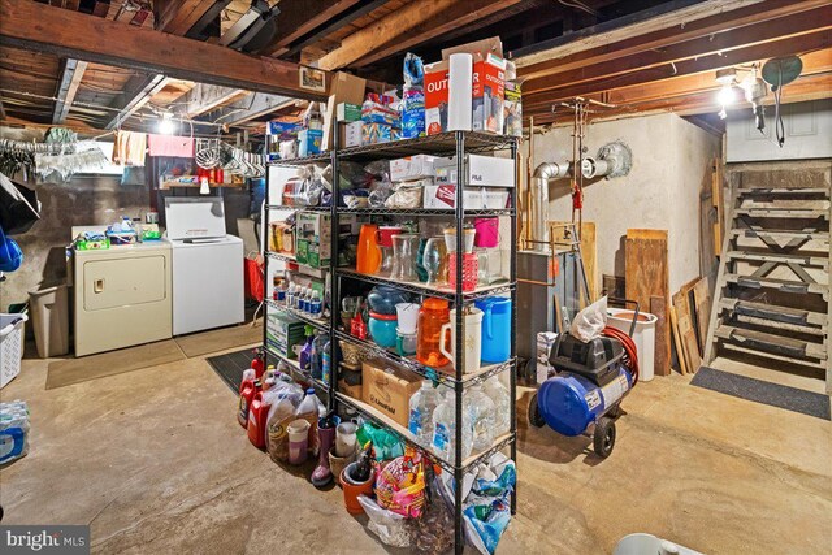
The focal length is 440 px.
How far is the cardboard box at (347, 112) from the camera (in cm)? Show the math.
Edge pixels: (336, 112), (361, 112)
Real size: about 13.7 cm
Apparent size = 361 - 336 = 25 px
Depth = focal length * real size / apparent size = 440 * 13.7 / 25 = 241.1 cm
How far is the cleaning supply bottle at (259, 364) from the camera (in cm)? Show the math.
Edge pixels: (257, 347), (258, 378)
Real size: about 22.0 cm
Apparent size = sqrt((258 - 257)^2 + (378 - 347)^2) = 31 px
Depth = focal length * real size / apparent size = 440 * 22.0 / 31 = 312.3 cm
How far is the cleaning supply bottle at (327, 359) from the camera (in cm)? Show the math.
Edge pixels: (327, 340), (325, 385)
Real size: about 26.4 cm
Apparent size = sqrt((327 - 325)^2 + (385 - 340)^2) = 45 px
Depth = focal length * real size / apparent size = 440 * 26.4 / 45 = 258.1 cm
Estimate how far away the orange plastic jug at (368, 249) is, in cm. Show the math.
Edge pixels: (368, 223), (368, 274)
Real size: about 26.7 cm
Apparent size = 274 - 223 = 51 px
Depth = focal length * real size / apparent size = 440 * 26.7 / 51 = 230.4 cm
